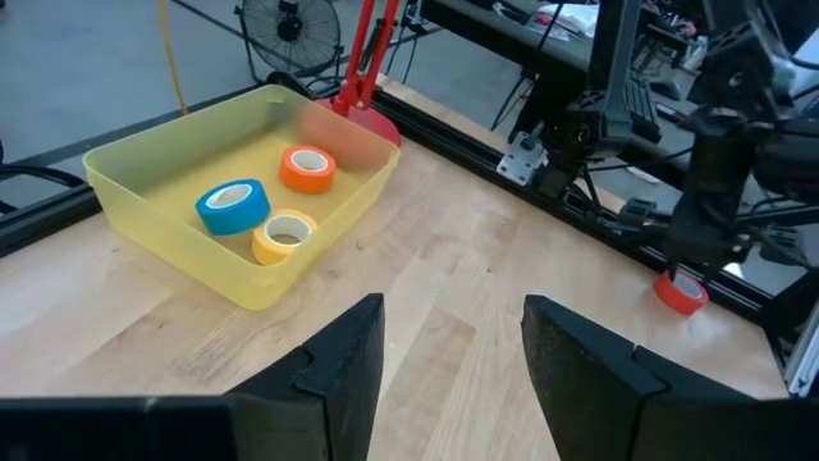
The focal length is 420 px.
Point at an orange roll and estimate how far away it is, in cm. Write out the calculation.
Position in the image: (309, 165)
Edge pixels: (281, 163), (333, 176)
Size in pixels = √((333 - 281)² + (176 - 163)²) = 54 px
Actual size ≈ 5.9 cm
Depth = focal length · actual size / size in pixels = 420 · 5.9 / 54 = 45.9 cm
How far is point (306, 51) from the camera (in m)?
2.395
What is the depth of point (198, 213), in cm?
37.5
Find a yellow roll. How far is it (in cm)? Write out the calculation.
Position in the image: (288, 226)
Edge pixels: (255, 257), (302, 214)
Size in pixels = √((302 - 255)² + (257 - 214)²) = 64 px
Actual size ≈ 6.2 cm
Depth = focal length · actual size / size in pixels = 420 · 6.2 / 64 = 40.7 cm
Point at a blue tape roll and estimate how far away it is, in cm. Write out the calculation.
Position in the image: (234, 206)
Edge pixels: (202, 220), (265, 195)
Size in pixels = √((265 - 202)² + (220 - 195)²) = 68 px
Actual size ≈ 5.8 cm
Depth = focal length · actual size / size in pixels = 420 · 5.8 / 68 = 35.8 cm
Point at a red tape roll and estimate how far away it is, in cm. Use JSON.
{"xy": [683, 295], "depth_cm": 53.8}
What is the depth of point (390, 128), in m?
0.606
